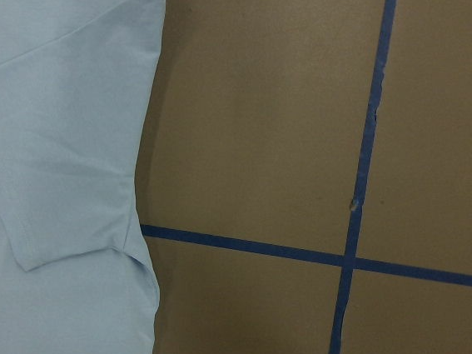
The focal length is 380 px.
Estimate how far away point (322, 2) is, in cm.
34.4
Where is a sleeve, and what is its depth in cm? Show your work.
Position in the image: (51, 118)
Edges: (55, 39), (129, 219)
Size in pixels = √((129 − 55)² + (219 − 39)²) = 195 px
Real size ≈ 17.5 cm
Distance from the camera = focal length × real size ÷ size in pixels = 380 × 17.5 ÷ 195 = 34.1 cm
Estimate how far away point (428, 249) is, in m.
0.338
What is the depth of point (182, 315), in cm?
34.2
